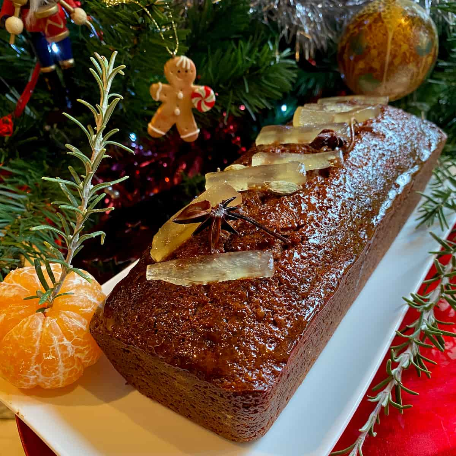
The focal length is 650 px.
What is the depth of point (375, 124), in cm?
43.6
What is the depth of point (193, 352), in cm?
30.1
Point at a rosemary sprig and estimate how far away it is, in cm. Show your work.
Pixel: (80, 185)
Opposite edges: (42, 311), (115, 52)
Apparent size = sqrt((115 - 42)**2 + (311 - 52)**2) = 269 px
True size ~ 12.5 cm
Distance from the camera = focal length * true size / apparent size = 650 * 12.5 / 269 = 30.2 cm
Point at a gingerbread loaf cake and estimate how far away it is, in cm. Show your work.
Pixel: (282, 311)
Opposite edges: (148, 396), (437, 130)
Apparent size = sqrt((437 - 148)**2 + (396 - 130)**2) = 393 px
True size ~ 19.6 cm
Distance from the camera = focal length * true size / apparent size = 650 * 19.6 / 393 = 32.4 cm
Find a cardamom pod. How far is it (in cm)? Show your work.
Pixel: (281, 187)
Opposite edges: (266, 186), (298, 189)
Apparent size = sqrt((298 - 266)**2 + (189 - 186)**2) = 32 px
True size ~ 1.8 cm
Distance from the camera = focal length * true size / apparent size = 650 * 1.8 / 32 = 36.6 cm
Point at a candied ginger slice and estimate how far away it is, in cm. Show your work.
Pixel: (213, 268)
Opposite edges: (146, 274), (273, 263)
Apparent size = sqrt((273 - 146)**2 + (274 - 263)**2) = 127 px
True size ~ 6.3 cm
Distance from the camera = focal length * true size / apparent size = 650 * 6.3 / 127 = 32.2 cm
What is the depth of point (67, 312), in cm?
32.6
